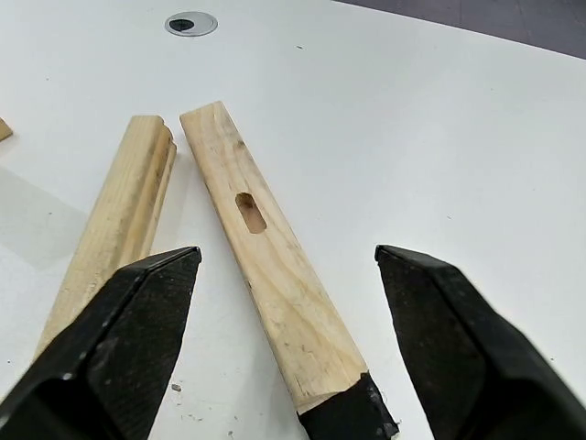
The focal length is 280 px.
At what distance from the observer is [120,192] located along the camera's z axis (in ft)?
0.519

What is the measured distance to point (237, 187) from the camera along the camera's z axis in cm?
17.3

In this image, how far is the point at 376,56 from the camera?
29.4 cm

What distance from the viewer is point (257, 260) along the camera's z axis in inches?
5.84

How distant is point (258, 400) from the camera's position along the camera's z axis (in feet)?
0.440

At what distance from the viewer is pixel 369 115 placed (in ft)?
0.804

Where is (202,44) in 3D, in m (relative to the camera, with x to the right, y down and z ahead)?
(-0.092, -0.201, 0.292)

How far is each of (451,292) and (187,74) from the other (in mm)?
293

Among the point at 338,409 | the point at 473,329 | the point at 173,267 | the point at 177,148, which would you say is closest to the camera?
the point at 473,329

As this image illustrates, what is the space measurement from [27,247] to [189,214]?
9.7cm

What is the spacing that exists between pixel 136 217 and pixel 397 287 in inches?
5.47

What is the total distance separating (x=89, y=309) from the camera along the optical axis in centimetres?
6.0

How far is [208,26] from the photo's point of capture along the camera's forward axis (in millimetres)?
311

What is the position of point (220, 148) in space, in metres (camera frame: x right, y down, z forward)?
(-0.048, -0.059, 0.188)

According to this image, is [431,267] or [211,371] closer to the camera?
[431,267]

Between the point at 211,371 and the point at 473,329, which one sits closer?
the point at 473,329

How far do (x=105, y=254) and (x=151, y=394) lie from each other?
3.94 inches

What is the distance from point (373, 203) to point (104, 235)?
0.544 feet

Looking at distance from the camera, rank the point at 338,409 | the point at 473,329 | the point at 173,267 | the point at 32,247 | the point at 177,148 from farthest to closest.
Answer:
the point at 177,148
the point at 32,247
the point at 338,409
the point at 173,267
the point at 473,329

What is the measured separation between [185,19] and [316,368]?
1.266ft

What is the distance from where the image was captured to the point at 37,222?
0.177 m

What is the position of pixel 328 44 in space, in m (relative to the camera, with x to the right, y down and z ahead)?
(0.041, -0.209, 0.302)

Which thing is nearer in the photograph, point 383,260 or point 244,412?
point 383,260
